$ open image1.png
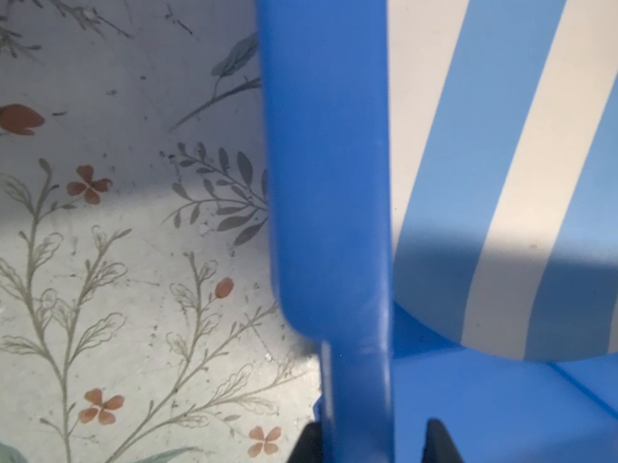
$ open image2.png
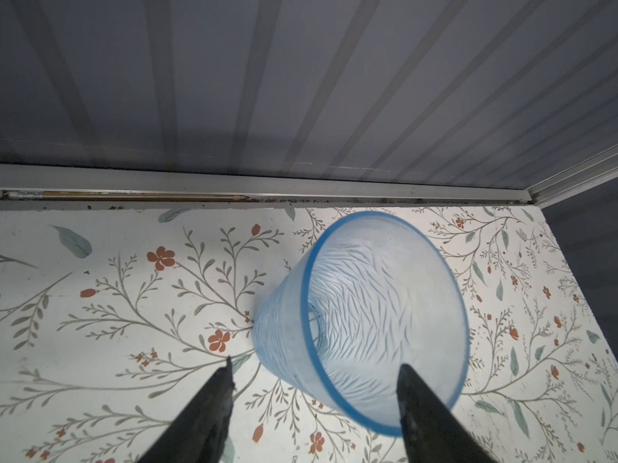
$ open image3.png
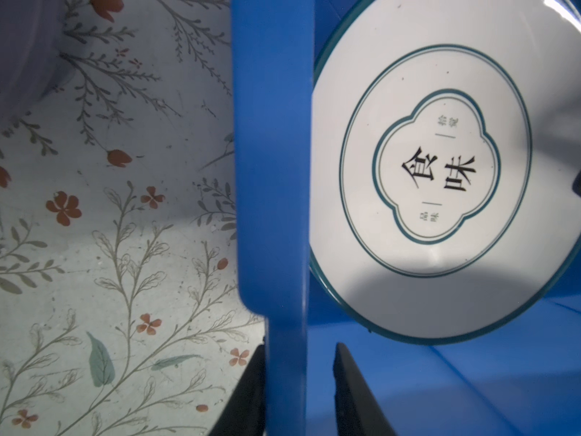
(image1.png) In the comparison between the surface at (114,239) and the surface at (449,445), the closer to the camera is the surface at (449,445).
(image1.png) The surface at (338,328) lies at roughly 7.5 cm from the camera.
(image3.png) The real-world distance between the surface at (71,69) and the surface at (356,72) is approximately 15.0 cm.
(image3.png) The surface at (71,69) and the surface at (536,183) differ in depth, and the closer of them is the surface at (71,69).
